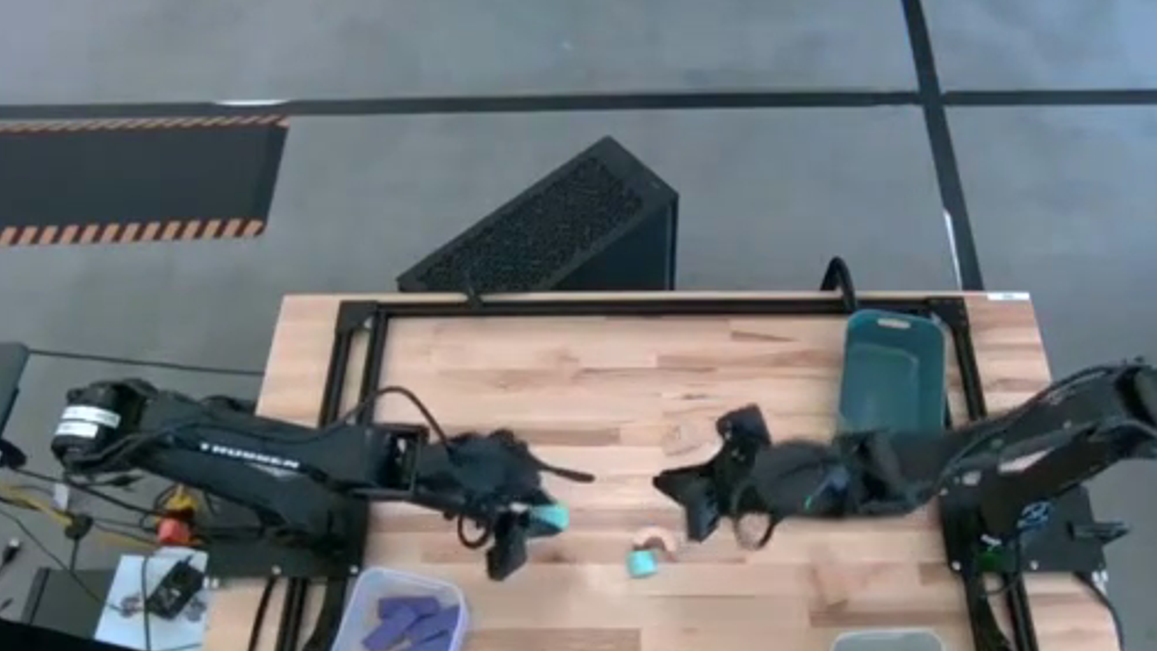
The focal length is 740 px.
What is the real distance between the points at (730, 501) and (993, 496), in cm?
36.5
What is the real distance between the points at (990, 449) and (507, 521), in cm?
51.3
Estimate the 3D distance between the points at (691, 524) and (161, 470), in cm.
54.9
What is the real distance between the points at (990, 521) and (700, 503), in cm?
43.2
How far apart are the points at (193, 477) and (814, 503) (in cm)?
64.0
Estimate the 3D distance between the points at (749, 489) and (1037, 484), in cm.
35.6
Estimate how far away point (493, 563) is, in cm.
82.2
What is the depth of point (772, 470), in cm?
65.5
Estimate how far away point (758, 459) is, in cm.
73.2
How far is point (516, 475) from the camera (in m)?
0.816
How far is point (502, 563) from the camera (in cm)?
81.3
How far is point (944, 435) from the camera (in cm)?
68.2
